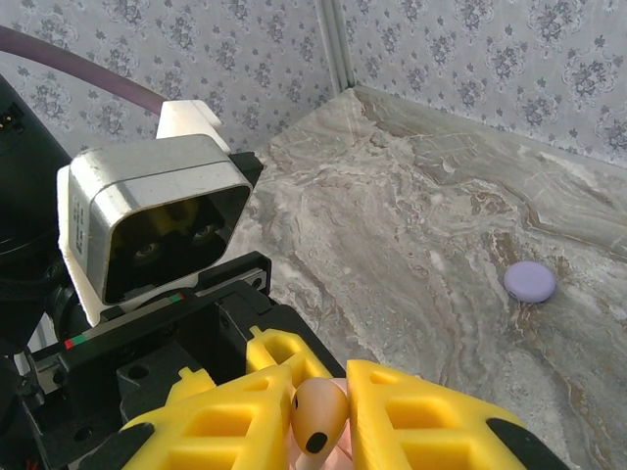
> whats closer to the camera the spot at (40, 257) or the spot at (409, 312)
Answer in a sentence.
The spot at (40, 257) is the nearer one.
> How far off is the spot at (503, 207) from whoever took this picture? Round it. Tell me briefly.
Looks like 51cm.
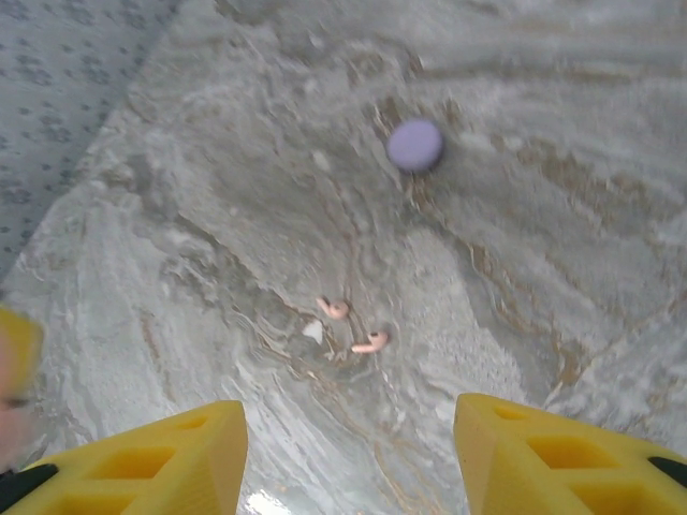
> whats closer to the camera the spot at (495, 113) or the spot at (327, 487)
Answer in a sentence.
The spot at (327, 487) is the nearer one.
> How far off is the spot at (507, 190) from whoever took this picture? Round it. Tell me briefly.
Looks like 34cm.
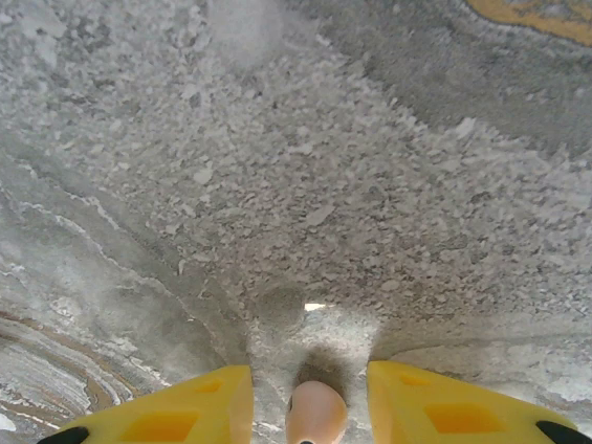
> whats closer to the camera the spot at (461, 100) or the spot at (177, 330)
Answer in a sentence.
The spot at (461, 100) is the nearer one.
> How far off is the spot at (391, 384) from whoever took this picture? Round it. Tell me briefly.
Looks like 8cm.
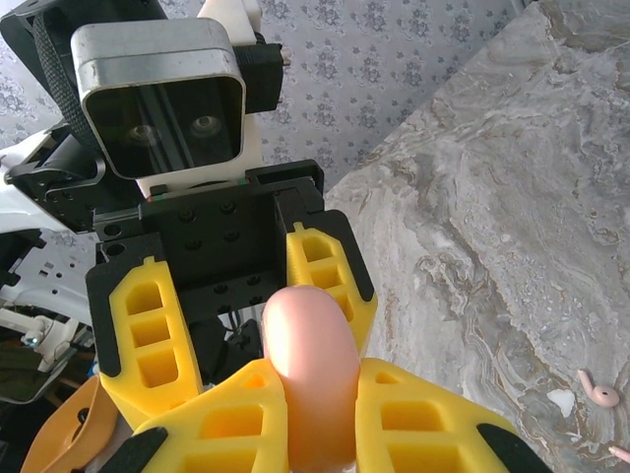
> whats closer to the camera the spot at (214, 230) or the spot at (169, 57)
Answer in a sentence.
The spot at (169, 57) is the nearer one.
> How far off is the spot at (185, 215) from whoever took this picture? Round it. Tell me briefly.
Looks like 15cm.
